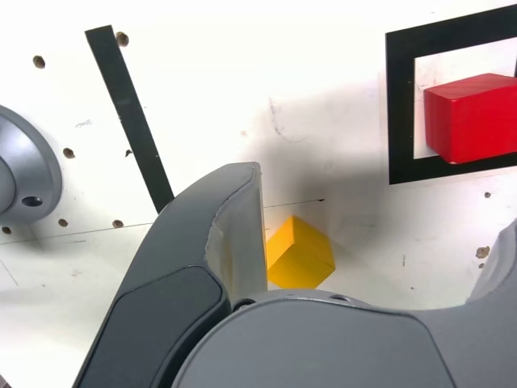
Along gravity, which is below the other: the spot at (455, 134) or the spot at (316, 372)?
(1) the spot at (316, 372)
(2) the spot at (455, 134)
2

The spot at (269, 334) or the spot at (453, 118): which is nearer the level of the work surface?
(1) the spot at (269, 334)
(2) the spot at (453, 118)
2

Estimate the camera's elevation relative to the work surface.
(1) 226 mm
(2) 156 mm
1

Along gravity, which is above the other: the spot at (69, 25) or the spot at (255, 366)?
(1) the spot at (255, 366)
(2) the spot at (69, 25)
1

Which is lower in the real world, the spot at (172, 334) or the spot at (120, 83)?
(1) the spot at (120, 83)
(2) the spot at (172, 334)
1

